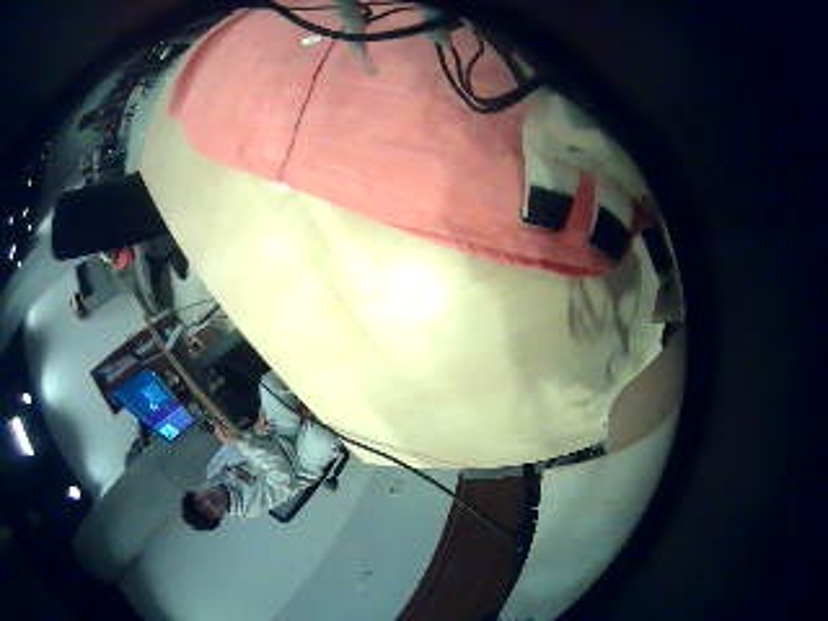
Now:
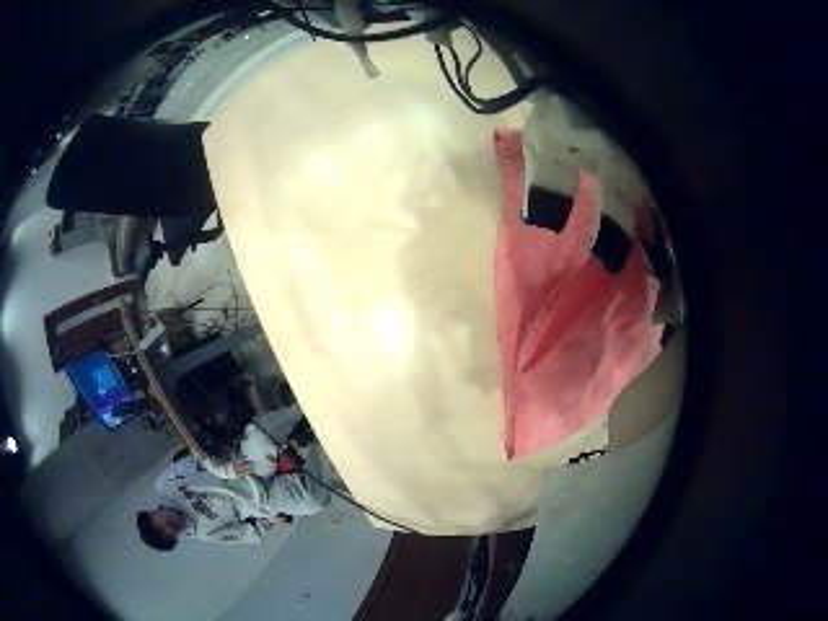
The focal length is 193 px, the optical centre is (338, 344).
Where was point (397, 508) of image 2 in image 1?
[356, 423]
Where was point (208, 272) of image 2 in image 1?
hidden
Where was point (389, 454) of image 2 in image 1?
[283, 325]
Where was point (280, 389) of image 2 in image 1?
hidden
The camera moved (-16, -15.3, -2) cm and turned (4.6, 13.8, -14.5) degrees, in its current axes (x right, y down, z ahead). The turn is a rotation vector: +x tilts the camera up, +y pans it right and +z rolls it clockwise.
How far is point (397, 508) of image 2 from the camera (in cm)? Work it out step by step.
In image 1: (356, 423)
Lens distortion: too large to triangulate
Depth by eye ~ 25.2 cm
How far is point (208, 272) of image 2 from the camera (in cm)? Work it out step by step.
In image 1: hidden, so can't triangulate
Depth by eye ~ 142.2 cm
